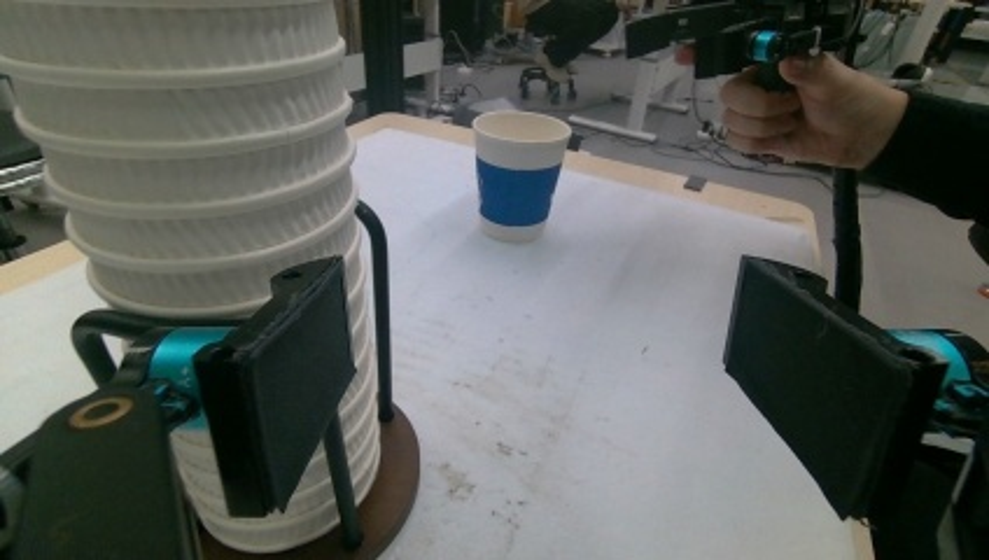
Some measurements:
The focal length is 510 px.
how wide the cup @ column 509, row 213 is? Give it in meters.
0.06

Next: overall length of the cup @ column 509, row 213. Give it in meters.
0.11

At what distance from the camera does the cup @ column 509, row 213 appear? Give it in meters.
0.42

